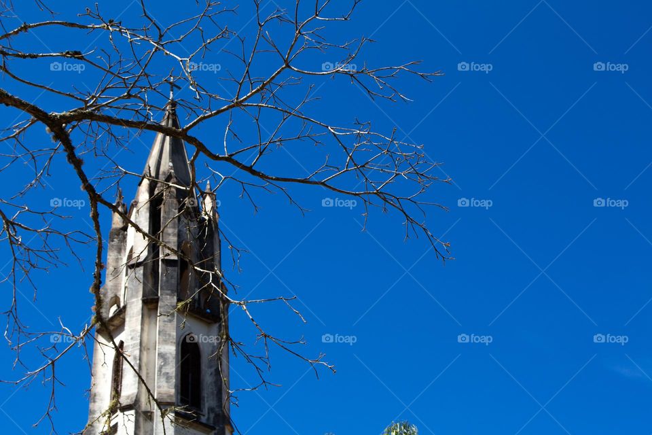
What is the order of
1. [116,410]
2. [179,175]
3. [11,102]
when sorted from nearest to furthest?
1. [11,102]
2. [116,410]
3. [179,175]

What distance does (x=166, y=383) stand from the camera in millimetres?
22219

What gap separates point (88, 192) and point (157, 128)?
70 centimetres

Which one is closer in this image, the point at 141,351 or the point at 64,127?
the point at 64,127

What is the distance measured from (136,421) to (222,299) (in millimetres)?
16549

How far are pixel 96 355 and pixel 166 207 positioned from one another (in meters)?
4.60

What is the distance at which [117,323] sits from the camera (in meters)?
24.2

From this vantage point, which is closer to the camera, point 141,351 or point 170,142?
point 141,351

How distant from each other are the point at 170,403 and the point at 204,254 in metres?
4.72

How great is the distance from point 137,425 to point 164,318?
291 cm

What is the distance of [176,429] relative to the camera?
835 inches

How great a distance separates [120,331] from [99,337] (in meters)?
2.35

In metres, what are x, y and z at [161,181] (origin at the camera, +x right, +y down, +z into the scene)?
(-1.15, -0.25, 6.23)

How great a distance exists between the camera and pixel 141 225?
2556 cm

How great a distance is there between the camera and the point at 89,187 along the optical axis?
628cm

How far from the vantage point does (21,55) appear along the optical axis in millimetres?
6160

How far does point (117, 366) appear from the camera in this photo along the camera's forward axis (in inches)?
939

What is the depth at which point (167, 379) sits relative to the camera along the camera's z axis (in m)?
22.3

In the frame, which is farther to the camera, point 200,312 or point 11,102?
point 200,312

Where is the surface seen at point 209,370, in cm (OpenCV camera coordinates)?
(-307, 404, 2347)

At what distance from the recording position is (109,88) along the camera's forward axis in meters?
6.39

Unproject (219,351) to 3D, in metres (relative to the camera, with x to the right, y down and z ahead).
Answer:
(-0.72, 0.90, 6.00)

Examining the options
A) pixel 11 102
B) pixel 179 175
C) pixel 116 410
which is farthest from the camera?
pixel 179 175
